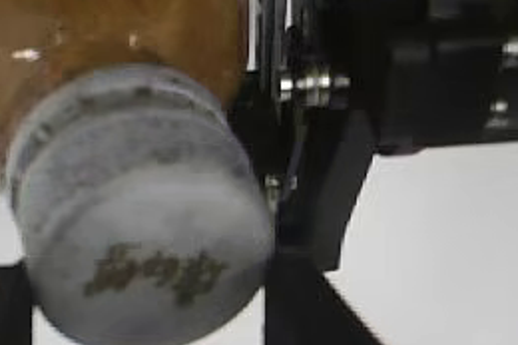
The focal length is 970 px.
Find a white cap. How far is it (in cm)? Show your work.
Location: (132, 192)
Edge pixels: (93, 75), (182, 343)
Size in the image = √((182 - 93)² + (343 - 75)²) = 282 px
True size ≈ 3.5 cm
Distance from the camera = focal length × true size / size in the image = 970 × 3.5 / 282 = 12.0 cm
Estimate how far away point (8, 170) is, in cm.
12.6
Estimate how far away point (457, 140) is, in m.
0.15
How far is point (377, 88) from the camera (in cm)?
14.8
